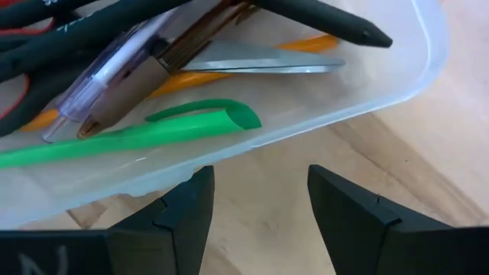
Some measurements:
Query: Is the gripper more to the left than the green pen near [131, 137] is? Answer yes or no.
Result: No
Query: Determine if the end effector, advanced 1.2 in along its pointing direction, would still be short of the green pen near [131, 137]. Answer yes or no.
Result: No
